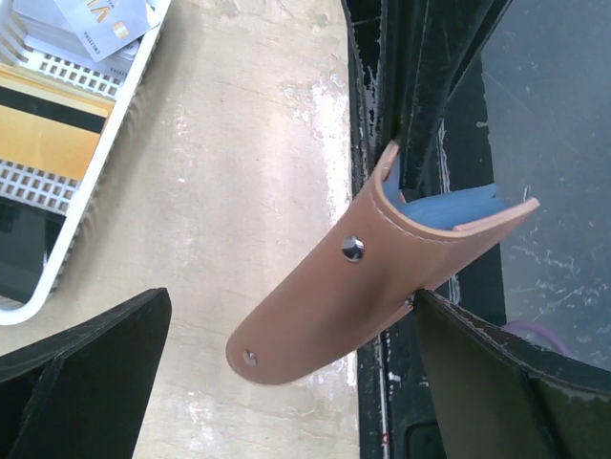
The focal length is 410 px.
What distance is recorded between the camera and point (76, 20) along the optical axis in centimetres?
28.9

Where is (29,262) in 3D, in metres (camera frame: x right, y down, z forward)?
(-0.177, 0.021, 0.264)

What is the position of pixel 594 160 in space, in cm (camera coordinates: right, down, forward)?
(27.9, -6.7, 38.9)

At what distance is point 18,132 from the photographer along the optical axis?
0.276m

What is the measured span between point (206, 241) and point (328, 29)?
8.53 inches

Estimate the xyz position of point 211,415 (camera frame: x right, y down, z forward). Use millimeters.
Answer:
(-69, 137, 301)

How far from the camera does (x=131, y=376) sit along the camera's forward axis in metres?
0.116

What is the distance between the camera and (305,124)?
0.348 m

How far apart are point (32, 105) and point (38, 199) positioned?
6.5 centimetres

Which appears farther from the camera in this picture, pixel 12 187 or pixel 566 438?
pixel 12 187

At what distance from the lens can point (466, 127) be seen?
36.8 centimetres

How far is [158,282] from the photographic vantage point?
12.11 inches

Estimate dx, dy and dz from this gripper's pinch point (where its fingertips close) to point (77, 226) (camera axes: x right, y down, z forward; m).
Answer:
(-0.141, -0.028, 0.117)

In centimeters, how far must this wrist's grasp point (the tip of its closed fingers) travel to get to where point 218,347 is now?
18.3

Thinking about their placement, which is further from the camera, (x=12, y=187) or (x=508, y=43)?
(x=508, y=43)

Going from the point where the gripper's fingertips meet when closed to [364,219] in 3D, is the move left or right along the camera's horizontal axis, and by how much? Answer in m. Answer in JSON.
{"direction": "right", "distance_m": 0.020}

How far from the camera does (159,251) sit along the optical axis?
0.311 metres

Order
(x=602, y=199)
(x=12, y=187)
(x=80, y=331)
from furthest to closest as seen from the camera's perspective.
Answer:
(x=602, y=199), (x=12, y=187), (x=80, y=331)

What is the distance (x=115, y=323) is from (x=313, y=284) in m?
0.055

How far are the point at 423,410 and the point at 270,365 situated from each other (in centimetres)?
22.5

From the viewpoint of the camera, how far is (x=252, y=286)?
320 mm

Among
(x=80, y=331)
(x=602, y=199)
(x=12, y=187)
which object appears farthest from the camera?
(x=602, y=199)

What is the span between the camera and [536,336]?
35.1cm

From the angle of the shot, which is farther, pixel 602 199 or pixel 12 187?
pixel 602 199

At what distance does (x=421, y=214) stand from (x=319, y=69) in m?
0.287

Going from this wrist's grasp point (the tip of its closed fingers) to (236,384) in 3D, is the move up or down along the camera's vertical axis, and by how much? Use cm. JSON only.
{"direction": "down", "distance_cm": 9.1}

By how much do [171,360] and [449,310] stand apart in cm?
24.3
